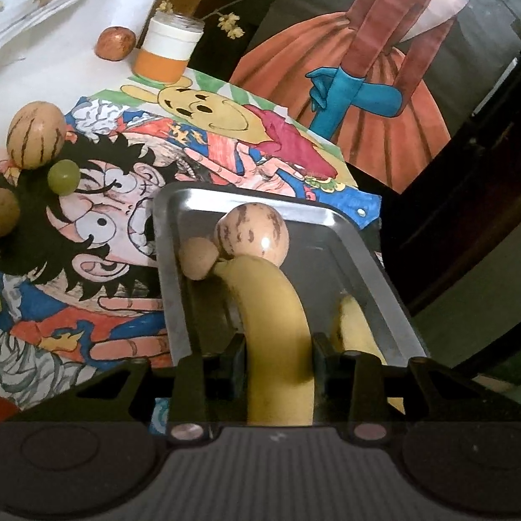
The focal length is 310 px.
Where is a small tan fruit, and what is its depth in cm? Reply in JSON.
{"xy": [198, 258], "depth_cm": 19.0}
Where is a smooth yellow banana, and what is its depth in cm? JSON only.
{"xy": [272, 311], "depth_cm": 15.0}
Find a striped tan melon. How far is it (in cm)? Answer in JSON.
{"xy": [253, 237], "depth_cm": 18.9}
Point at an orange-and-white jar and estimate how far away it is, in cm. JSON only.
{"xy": [168, 43], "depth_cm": 33.6}
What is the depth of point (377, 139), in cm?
77.5
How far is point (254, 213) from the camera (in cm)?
19.2
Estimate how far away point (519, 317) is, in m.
0.545
